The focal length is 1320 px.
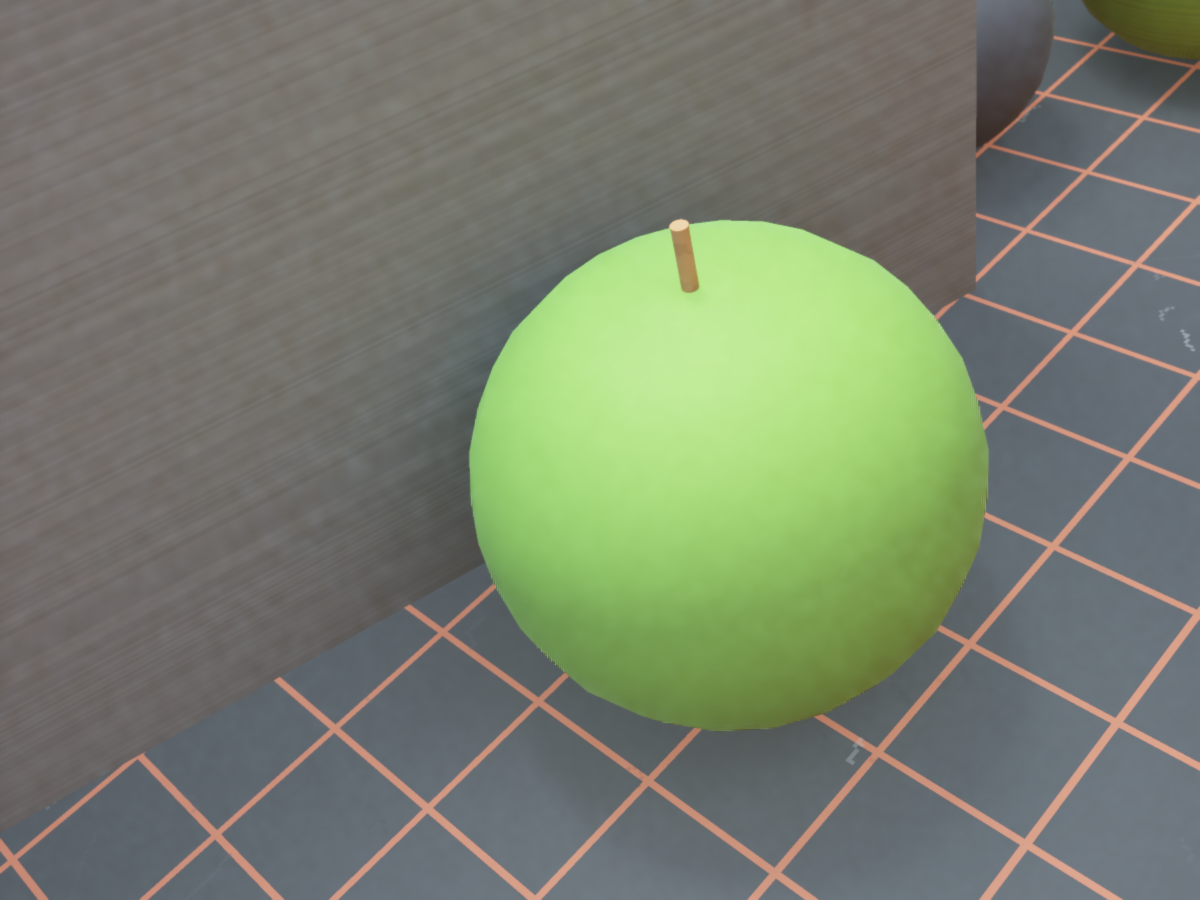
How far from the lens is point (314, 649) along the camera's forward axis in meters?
0.239

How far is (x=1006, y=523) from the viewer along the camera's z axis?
0.231 meters

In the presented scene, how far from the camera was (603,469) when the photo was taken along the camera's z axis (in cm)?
16.9

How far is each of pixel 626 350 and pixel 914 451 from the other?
40 millimetres

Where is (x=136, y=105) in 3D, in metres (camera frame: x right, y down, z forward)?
(-0.060, -0.045, 0.171)

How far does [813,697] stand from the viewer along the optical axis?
18.1cm

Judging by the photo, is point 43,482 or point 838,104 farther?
point 838,104

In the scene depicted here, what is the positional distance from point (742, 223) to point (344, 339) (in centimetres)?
6.4

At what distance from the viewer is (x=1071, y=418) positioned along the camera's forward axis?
0.807ft

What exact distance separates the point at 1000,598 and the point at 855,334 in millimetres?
70

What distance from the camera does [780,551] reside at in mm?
165

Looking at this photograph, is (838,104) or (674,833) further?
(838,104)

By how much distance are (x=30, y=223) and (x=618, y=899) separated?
12.5 centimetres

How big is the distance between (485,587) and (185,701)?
0.056 meters

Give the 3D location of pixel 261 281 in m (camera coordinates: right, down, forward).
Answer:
(-0.050, -0.025, 0.193)

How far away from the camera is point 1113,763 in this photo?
0.639ft

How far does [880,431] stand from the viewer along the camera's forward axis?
168mm

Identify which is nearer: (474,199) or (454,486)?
(474,199)

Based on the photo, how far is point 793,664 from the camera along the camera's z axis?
0.174m

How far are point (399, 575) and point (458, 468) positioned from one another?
0.024 metres

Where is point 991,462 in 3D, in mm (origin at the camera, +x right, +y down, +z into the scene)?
(72, 2, 242)
